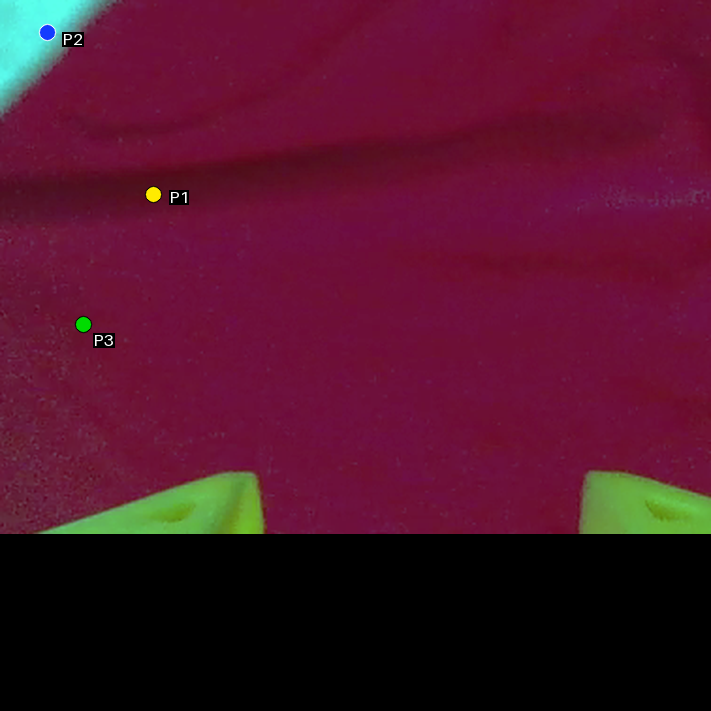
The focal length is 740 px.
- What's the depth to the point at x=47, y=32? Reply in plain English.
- Roughly 34.0 cm from the viewpoint.
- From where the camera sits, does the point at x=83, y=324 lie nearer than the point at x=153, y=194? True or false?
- false
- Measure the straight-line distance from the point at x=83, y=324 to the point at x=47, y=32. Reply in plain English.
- About 13.8 cm, straight-line.
